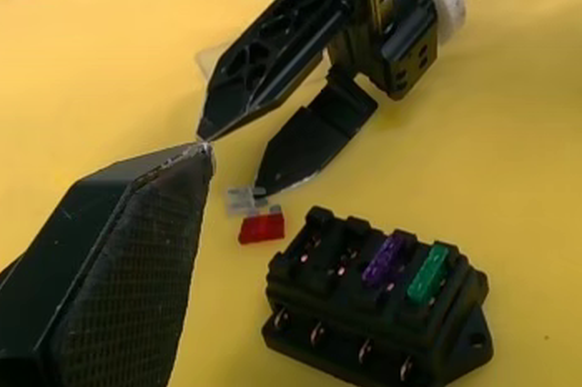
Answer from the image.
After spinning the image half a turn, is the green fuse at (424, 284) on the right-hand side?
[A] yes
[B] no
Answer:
B
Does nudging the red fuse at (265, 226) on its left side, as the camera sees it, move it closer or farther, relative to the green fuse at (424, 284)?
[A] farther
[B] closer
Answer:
B
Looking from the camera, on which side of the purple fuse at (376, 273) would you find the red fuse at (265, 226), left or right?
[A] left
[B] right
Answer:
A
